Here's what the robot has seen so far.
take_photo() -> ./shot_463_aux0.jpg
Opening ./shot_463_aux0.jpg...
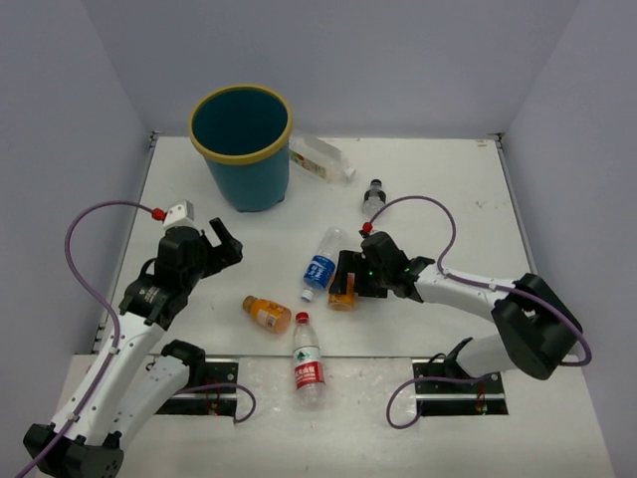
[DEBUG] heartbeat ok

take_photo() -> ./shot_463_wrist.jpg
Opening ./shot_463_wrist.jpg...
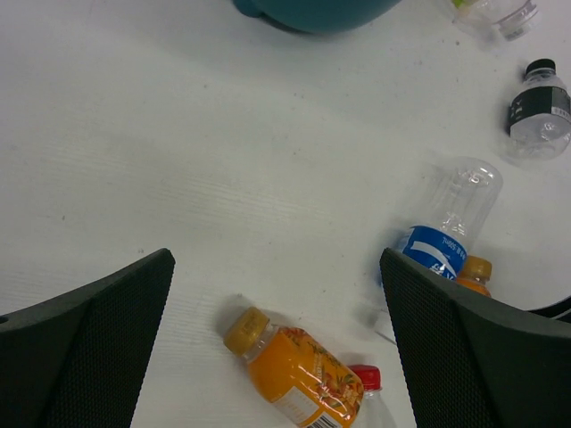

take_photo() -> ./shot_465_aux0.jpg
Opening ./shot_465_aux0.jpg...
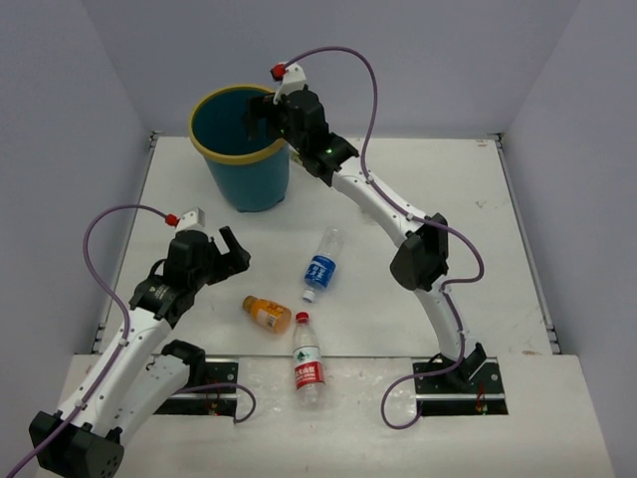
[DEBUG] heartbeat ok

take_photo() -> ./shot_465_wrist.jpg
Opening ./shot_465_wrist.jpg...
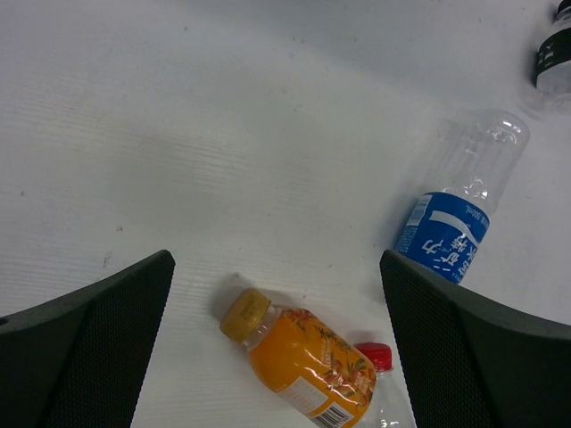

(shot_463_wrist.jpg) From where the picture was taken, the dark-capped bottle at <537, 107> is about 41.5 cm away.
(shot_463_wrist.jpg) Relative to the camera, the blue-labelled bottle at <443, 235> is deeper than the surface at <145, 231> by 4.7 cm.
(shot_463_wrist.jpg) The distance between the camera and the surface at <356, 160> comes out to 36.5 cm.
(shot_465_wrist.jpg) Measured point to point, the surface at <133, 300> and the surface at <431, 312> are 9.9 cm apart.
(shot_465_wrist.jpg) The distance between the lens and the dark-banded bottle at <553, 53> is 37.5 cm.
